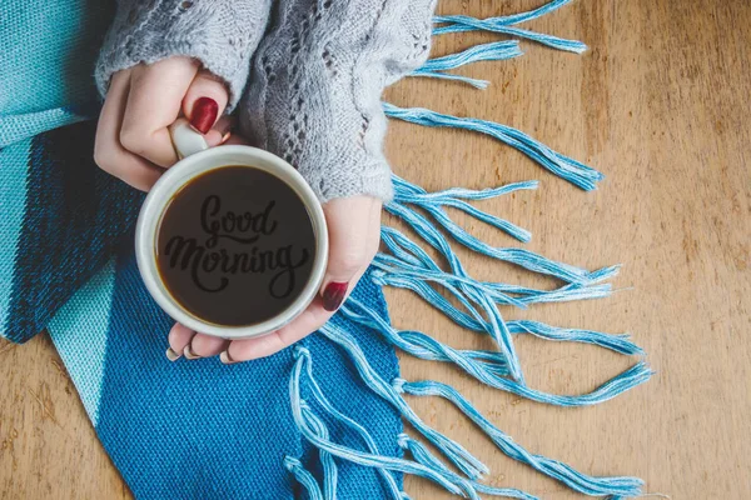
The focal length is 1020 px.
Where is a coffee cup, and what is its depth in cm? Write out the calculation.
Pixel: (230, 239)
Opposite edges: (173, 124), (275, 329)
Size in pixels = √((275 - 173)² + (329 - 124)²) = 229 px
Physical size ≈ 10.7 cm
Distance = focal length · physical size / size in pixels = 1020 · 10.7 / 229 = 47.7 cm
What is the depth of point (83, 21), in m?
0.586
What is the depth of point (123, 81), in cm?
49.9
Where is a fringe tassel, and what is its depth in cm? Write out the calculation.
Pixel: (492, 363)
Opposite edges: (344, 315), (642, 383)
Size in pixels = √((642 - 344)² + (383 - 315)²) = 306 px
Physical size ≈ 17.8 cm
Distance = focal length · physical size / size in pixels = 1020 · 17.8 / 306 = 59.3 cm
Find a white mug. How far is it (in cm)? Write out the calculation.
Pixel: (180, 179)
Opposite edges: (173, 124), (270, 331)
Size in pixels = √((270 - 173)² + (331 - 124)²) = 229 px
Physical size ≈ 10.6 cm
Distance = focal length · physical size / size in pixels = 1020 · 10.6 / 229 = 47.2 cm
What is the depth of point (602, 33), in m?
0.627
